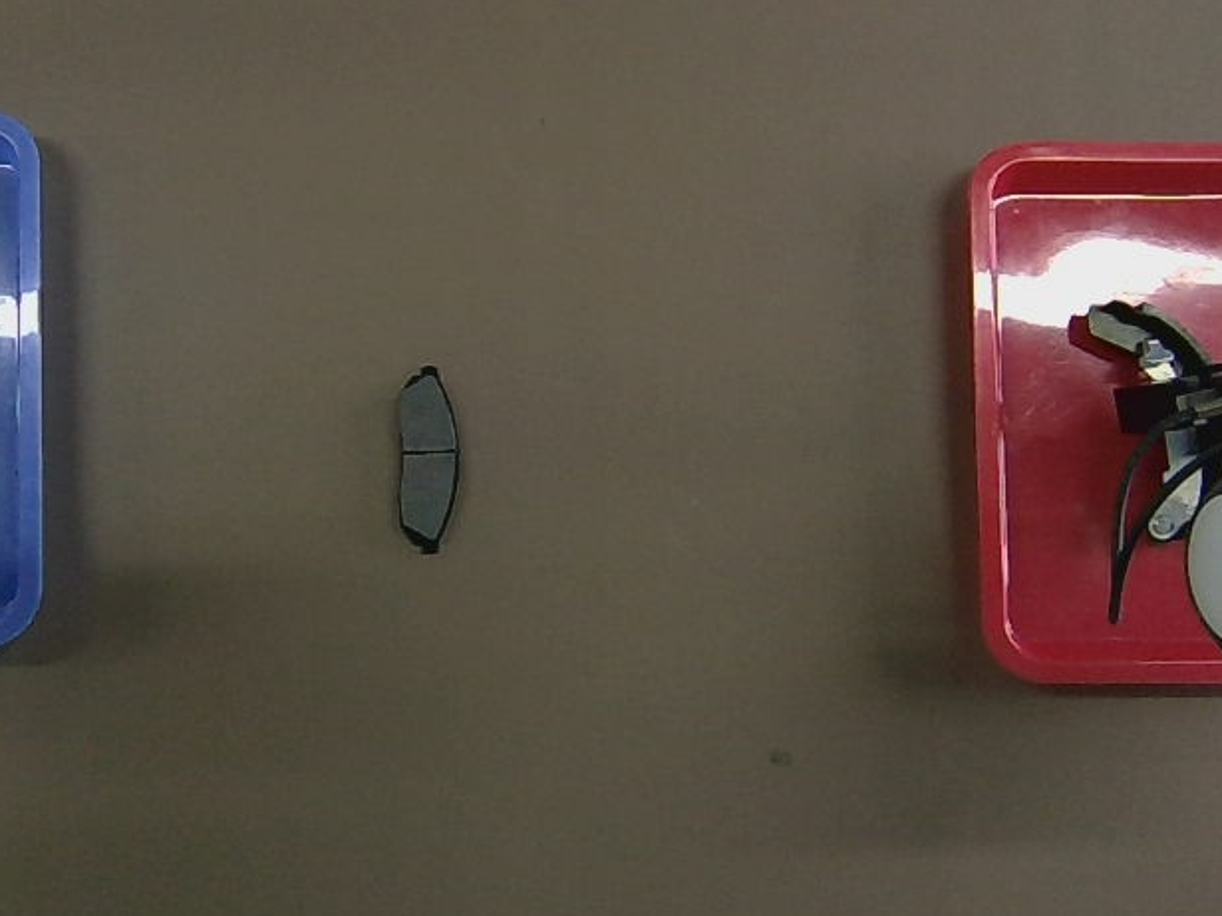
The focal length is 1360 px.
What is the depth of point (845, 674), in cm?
84.1
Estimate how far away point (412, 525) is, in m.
0.844
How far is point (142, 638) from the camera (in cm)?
84.4
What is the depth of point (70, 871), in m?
0.826
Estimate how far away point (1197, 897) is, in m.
0.820
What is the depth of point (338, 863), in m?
0.827
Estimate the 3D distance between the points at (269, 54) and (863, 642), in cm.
53.4
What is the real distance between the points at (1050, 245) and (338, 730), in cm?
54.4
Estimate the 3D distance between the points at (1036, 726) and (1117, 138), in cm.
37.6
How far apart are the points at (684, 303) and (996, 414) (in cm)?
20.4
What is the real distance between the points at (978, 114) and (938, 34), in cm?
5.8
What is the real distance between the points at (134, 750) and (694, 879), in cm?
35.3
